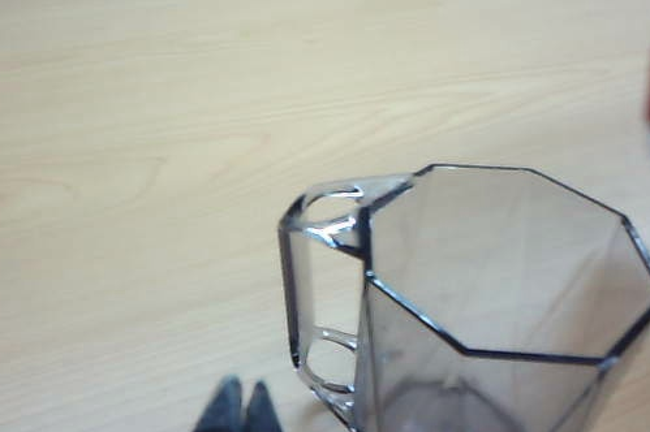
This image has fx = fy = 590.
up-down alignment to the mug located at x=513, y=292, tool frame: Down by 64 millimeters.
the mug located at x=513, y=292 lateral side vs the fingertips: Right.
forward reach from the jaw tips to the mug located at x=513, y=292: 102 millimeters.
